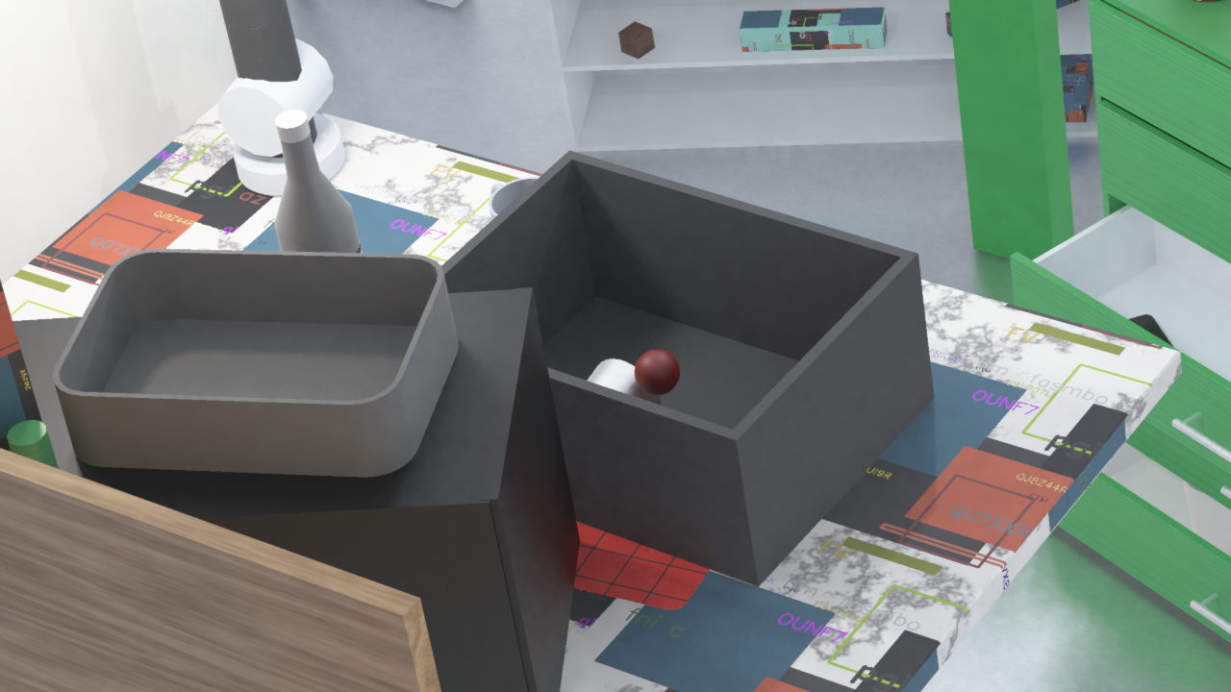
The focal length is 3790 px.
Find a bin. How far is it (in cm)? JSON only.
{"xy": [258, 361], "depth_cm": 327.0}
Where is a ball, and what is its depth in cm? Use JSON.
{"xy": [657, 372], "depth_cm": 350.8}
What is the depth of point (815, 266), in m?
3.551
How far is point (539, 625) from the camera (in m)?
3.236
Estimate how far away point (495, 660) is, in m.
3.186
